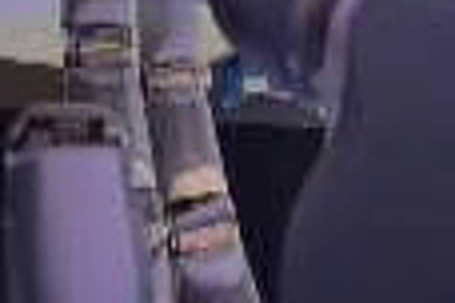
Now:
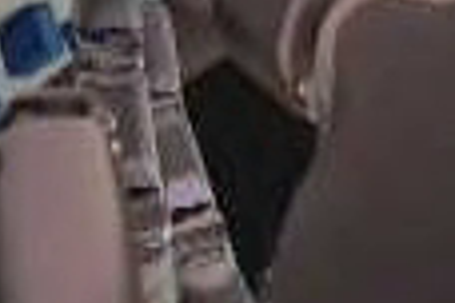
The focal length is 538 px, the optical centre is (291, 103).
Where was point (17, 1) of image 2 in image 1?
out of view
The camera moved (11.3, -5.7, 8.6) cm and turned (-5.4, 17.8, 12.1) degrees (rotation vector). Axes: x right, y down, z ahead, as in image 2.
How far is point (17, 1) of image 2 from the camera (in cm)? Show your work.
Match in image 1: out of view, so can't triangulate
Depth ≈ 18.2 cm
